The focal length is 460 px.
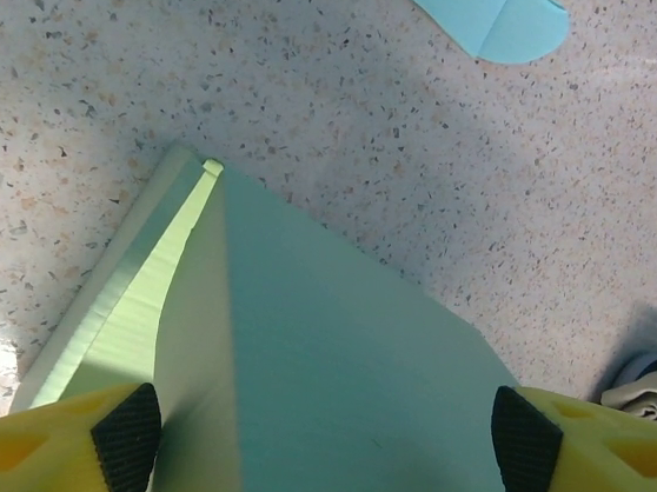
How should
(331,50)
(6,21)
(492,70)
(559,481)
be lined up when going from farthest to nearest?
(492,70) > (331,50) > (6,21) > (559,481)

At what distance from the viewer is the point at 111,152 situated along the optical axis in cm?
14.6

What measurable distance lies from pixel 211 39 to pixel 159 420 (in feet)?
0.39

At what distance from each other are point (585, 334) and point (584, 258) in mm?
71

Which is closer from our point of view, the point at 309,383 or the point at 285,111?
the point at 309,383

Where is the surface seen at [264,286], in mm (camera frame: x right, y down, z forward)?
(-17, 10, 118)

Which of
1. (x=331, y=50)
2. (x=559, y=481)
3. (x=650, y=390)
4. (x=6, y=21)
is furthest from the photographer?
(x=650, y=390)

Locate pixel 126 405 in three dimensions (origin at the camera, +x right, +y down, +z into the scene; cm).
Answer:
(-3.5, 2.8, 7.9)

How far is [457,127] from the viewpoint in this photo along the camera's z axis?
217 millimetres

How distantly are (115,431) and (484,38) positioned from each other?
20.8 centimetres

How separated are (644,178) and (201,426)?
345mm

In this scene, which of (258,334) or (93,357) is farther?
(93,357)

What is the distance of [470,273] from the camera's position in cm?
25.6

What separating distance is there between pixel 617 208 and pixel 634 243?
46 mm

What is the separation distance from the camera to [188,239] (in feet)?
0.52

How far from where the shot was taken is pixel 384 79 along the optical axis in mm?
189

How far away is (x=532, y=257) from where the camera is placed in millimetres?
281

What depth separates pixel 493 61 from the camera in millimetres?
209

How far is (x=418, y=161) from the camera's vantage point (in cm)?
21.2

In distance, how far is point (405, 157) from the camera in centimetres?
20.7

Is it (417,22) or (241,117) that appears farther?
(417,22)

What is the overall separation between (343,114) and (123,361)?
0.420 ft

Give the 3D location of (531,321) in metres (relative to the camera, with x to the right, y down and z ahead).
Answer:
(0.134, 0.050, 0.304)
